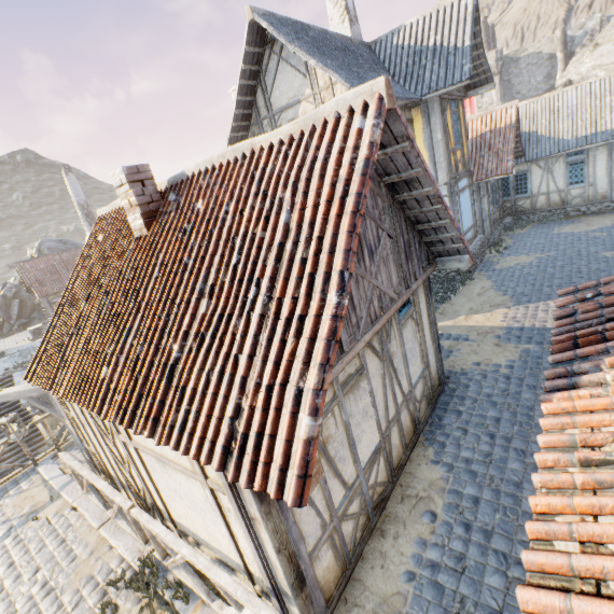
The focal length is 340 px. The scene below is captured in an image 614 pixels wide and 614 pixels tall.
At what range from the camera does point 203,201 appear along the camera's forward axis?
5458mm

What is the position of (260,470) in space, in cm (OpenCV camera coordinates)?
(-40, 137, 290)

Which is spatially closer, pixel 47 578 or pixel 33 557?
pixel 47 578

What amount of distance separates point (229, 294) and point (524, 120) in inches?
913

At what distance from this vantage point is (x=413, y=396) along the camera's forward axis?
6784 millimetres

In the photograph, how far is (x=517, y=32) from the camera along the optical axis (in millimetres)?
70563

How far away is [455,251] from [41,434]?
68.1 feet

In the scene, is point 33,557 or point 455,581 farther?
point 33,557

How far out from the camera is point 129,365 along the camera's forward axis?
16.1ft

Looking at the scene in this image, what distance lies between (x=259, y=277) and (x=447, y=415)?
562cm

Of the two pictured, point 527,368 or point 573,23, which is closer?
point 527,368

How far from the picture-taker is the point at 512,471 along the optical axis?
5.83 meters

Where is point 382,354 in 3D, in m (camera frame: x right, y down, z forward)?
(1.26, 0.79, 5.78)

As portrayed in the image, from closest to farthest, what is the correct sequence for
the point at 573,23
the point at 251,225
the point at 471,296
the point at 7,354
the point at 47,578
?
the point at 251,225, the point at 47,578, the point at 471,296, the point at 7,354, the point at 573,23

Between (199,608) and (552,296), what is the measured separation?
39.7 ft

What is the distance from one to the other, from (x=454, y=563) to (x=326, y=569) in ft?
5.73

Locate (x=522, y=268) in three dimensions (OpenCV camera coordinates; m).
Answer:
(8.56, -1.53, 13.97)

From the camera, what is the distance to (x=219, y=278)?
4.46m

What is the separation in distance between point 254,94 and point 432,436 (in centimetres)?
1113

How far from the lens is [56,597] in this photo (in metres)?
5.67

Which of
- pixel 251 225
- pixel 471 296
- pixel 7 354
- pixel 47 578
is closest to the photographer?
pixel 251 225

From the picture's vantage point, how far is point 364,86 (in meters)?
3.93

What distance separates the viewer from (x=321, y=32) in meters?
11.7
